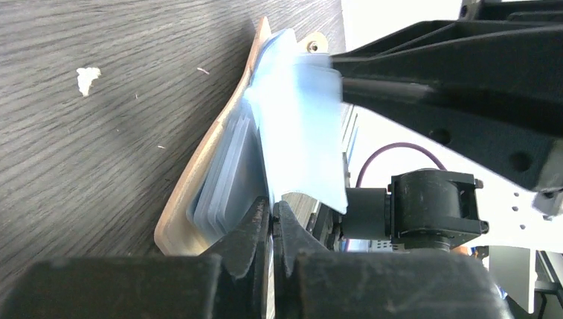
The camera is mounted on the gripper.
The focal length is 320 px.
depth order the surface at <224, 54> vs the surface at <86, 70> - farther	the surface at <224, 54>
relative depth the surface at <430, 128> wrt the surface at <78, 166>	0.05 m
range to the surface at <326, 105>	0.16 m
